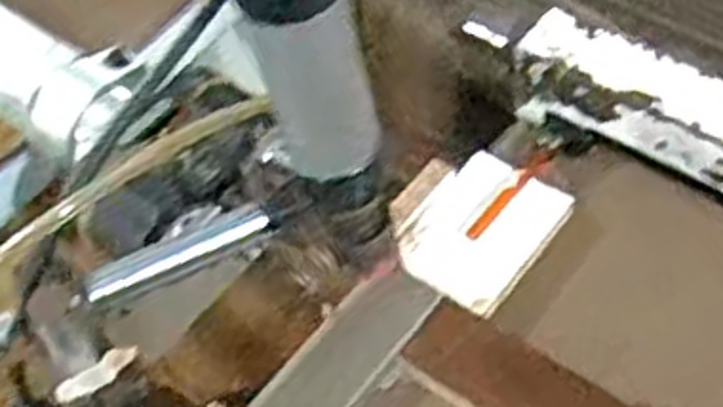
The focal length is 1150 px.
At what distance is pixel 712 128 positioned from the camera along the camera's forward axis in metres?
0.665

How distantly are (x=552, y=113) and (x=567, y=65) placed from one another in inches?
1.83

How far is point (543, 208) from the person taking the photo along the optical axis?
69.6 centimetres

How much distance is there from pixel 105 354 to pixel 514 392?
0.778 feet

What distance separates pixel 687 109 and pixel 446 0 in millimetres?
728

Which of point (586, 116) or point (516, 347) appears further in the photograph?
point (586, 116)

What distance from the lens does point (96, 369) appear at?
50.1cm

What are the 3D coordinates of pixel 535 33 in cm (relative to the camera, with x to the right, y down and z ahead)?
(11.0, -10.8, 72.6)

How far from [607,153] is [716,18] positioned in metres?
0.491

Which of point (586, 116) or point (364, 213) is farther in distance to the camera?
point (586, 116)

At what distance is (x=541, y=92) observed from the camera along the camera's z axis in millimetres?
736

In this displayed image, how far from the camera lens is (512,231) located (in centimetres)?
69.0

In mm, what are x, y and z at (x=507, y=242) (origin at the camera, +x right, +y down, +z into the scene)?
(87, 23, 687)

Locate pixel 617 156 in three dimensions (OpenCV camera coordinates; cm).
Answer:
(16.3, -3.0, 72.9)

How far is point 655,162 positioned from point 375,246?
0.708 ft

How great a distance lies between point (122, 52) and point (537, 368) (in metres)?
0.359

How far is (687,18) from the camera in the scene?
3.850ft

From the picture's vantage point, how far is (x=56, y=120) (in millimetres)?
761

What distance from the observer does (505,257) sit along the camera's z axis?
684mm

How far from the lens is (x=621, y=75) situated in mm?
693

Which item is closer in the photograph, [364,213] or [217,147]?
[364,213]
